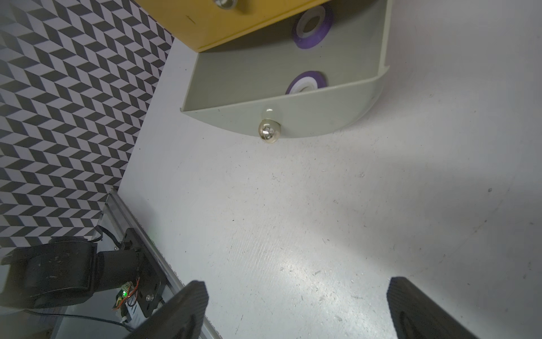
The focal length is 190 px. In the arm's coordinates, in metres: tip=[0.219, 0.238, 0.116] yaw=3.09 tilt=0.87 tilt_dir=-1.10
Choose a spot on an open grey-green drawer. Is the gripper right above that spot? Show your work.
Open grey-green drawer: pixel (322, 117)
Spot straight below the gripper: (341, 259)
Offset right in the picture ~ 0.007 m, after correcting for the viewing angle (in raw pixels, the point is left of the landing spot)
Offset up in the picture ~ 0.110 m
Picture right, in the arm's axes = (cos(yaw), sin(yaw)) = (cos(3.09), sin(3.09)) = (-0.999, 0.052)
Picture up, in the arm's axes = (-sin(yaw), cos(yaw)) = (-0.052, -0.999)
Move = offset right * picture right + offset up * picture up = 0.007 * (-0.999, 0.052) + 0.110 * (-0.052, -0.999) = (-0.013, -0.110) m
Target = tip + move = (0.219, 0.238) + (-0.013, -0.110) = (0.206, 0.128) m
Length of the move = sqrt((-0.013)**2 + (-0.110)**2) = 0.111 m
Lined up (within 0.02 m)? 0.111 >= 0.02, so no
